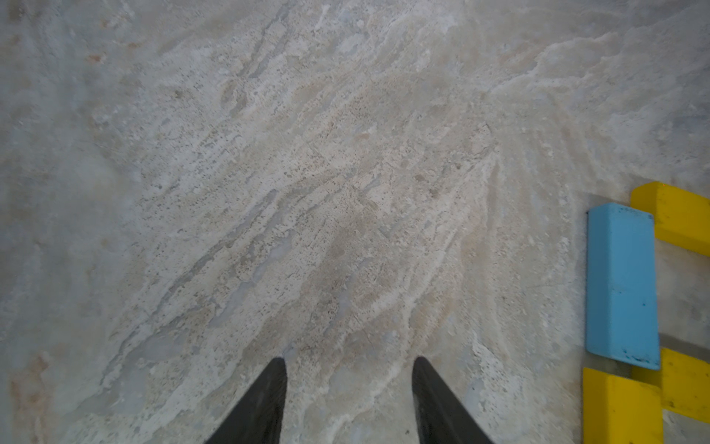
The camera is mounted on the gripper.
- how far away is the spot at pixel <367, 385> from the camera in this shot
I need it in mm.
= 138
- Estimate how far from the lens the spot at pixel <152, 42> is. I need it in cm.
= 17.7
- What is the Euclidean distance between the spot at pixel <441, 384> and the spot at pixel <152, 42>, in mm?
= 259
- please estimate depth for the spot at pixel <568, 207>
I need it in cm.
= 16.9
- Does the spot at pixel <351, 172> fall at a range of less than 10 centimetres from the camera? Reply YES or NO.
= NO.
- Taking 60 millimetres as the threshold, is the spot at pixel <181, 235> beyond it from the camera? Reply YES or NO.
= YES.
